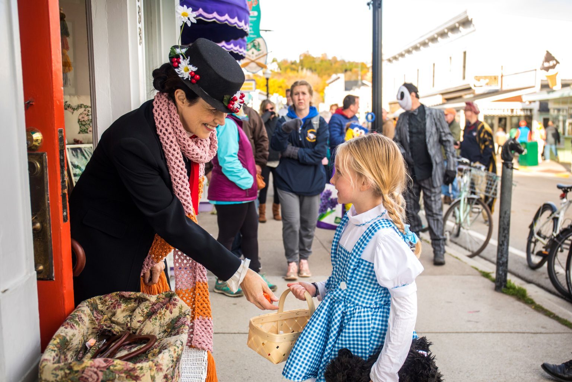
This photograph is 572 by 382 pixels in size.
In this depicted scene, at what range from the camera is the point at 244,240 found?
4961mm

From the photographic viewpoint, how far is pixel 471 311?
4.67 m

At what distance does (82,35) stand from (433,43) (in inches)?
1558

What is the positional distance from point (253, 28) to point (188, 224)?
9.05 m

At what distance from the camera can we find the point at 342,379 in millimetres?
1986

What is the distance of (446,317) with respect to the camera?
4.52 m

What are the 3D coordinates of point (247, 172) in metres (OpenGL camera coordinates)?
(-0.36, 0.18, -4.67)

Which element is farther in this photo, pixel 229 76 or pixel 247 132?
pixel 247 132

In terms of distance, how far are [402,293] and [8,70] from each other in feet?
5.08

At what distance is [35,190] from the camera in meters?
1.52

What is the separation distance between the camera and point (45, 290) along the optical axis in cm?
165

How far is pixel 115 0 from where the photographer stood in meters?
3.35

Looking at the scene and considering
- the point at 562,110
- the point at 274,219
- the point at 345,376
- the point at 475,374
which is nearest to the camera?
the point at 345,376

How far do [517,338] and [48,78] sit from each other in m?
3.97

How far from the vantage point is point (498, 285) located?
5.22 metres

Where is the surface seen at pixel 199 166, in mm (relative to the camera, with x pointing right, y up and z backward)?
(-401, 112, -2311)

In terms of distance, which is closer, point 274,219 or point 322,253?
point 322,253

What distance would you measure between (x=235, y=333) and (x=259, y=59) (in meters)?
8.31

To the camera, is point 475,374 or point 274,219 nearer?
point 475,374

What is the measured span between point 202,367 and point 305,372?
0.45 meters

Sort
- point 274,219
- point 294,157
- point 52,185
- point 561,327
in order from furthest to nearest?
point 274,219
point 294,157
point 561,327
point 52,185

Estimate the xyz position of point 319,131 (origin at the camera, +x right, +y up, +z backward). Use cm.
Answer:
(37, 66, -555)

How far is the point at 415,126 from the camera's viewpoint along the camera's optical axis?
6230 mm
